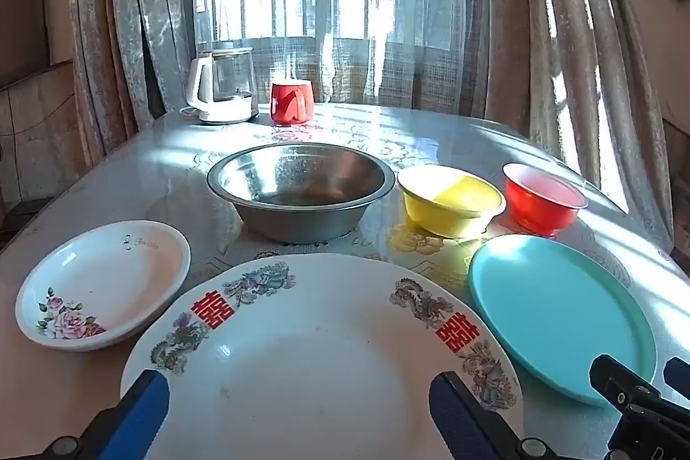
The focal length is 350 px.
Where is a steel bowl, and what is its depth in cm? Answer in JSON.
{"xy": [293, 192], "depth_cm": 38.0}
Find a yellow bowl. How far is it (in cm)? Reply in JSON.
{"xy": [436, 189], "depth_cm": 37.2}
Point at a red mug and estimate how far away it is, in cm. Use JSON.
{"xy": [293, 95], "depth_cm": 61.0}
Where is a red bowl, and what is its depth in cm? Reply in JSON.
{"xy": [543, 202], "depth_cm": 29.7}
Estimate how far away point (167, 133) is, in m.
0.66
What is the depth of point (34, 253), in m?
0.31
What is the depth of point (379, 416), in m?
0.17
